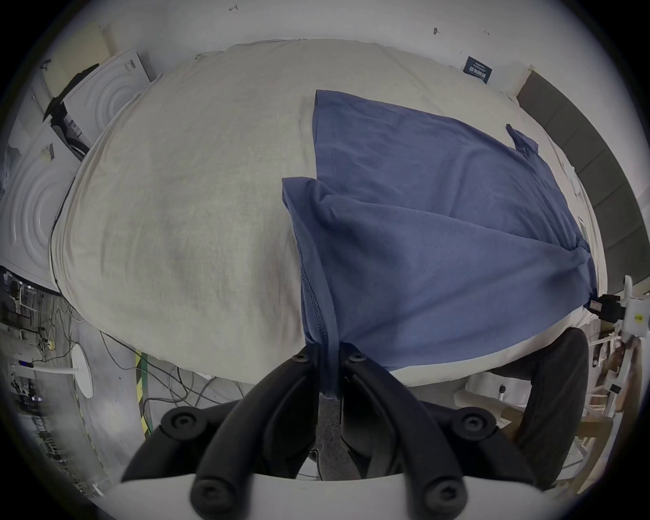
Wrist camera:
<question>I'd like the distance from the camera to the spot at column 297, row 133. Give it in cm.</question>
<answer>19.6 cm.</answer>
<question>Need depth of the spot at column 315, row 155 from the camera. Give it in cm.</question>
<answer>18.6 cm.</answer>
<question>Now determine: the spot at column 393, row 272 or the spot at column 343, row 103, which is farther from the camera?</question>
<answer>The spot at column 343, row 103.</answer>
<question>Which lies at the greater depth: the spot at column 187, row 199 or the spot at column 240, row 359?</question>
<answer>The spot at column 187, row 199.</answer>
